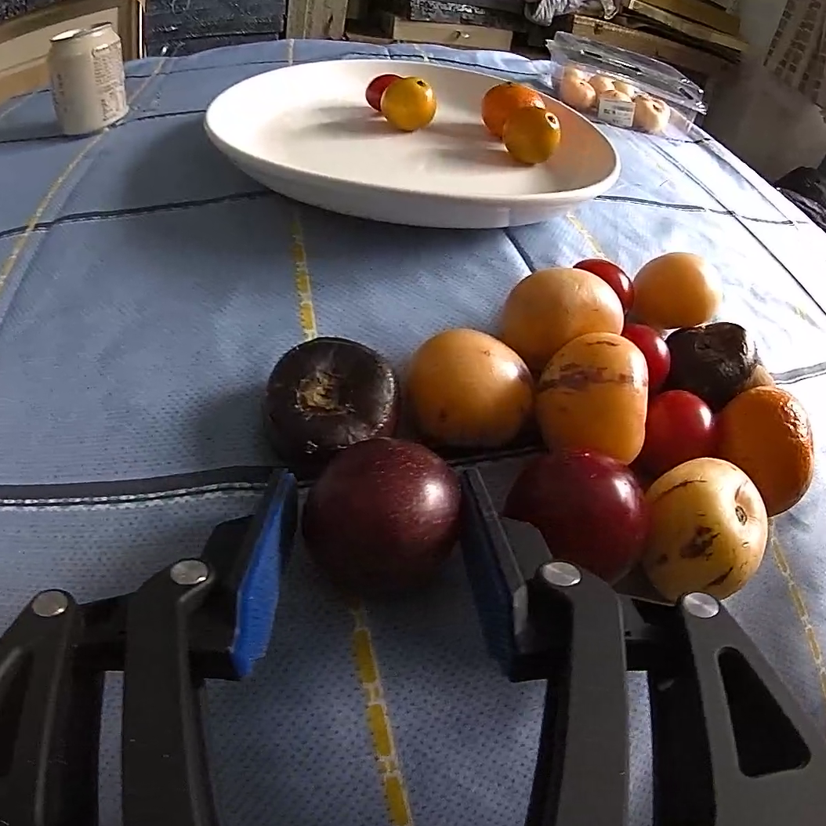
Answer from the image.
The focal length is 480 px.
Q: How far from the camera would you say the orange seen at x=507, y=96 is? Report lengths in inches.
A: It's about 11.5 inches away.
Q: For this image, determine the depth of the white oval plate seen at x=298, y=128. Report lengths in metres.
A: Somewhere near 0.301 metres.
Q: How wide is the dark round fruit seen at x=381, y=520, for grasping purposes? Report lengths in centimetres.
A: That'd be about 3.6 centimetres.
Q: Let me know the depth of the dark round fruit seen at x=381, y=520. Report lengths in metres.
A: It's roughly 0.098 metres from the lens.
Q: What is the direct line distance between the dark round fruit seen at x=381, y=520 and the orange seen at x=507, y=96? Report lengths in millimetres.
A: Somewhere around 305 millimetres.
